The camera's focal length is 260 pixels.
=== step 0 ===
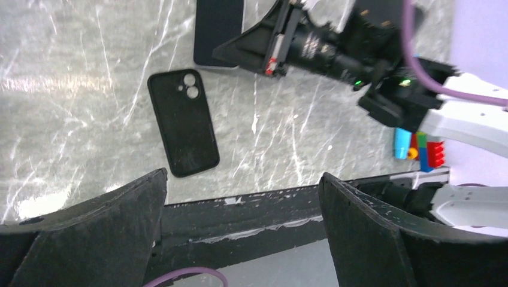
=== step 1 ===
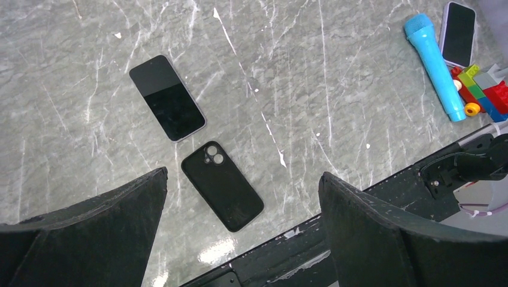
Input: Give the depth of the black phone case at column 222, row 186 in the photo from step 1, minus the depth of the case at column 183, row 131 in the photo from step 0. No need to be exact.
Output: 7 cm
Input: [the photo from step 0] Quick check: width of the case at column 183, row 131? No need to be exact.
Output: 8 cm
